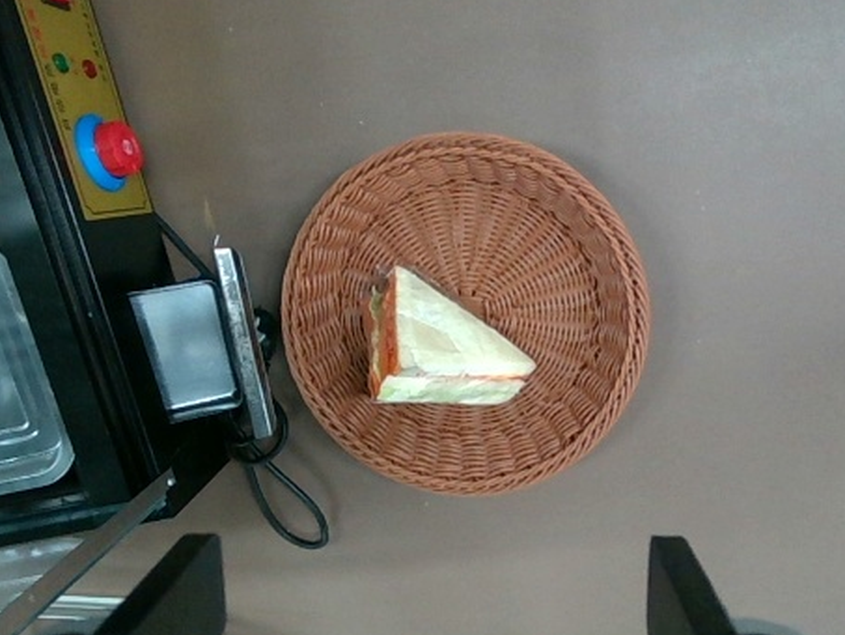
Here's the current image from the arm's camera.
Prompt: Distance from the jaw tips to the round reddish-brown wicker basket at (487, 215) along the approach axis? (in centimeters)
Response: 44 cm

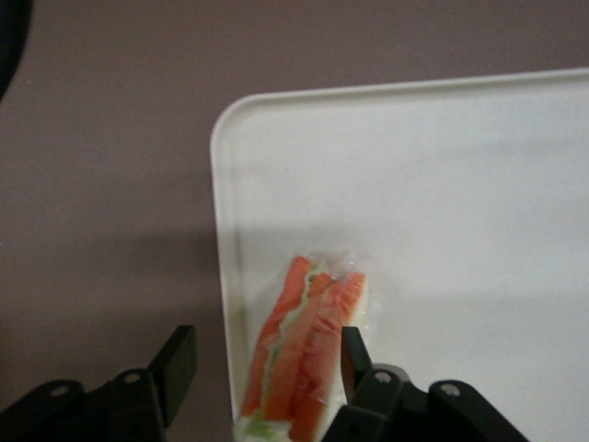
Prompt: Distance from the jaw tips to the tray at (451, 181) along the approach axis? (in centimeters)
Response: 8 cm

